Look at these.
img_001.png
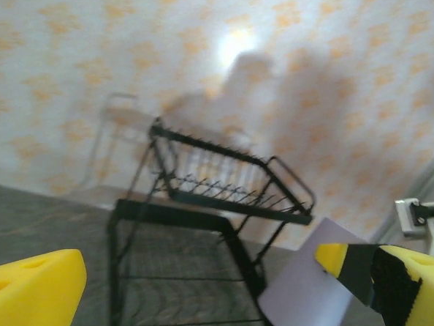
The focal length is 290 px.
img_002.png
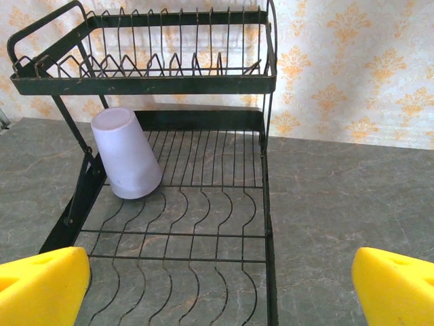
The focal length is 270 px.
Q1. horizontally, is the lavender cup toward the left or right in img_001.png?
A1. Right

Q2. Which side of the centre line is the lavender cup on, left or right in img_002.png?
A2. Left

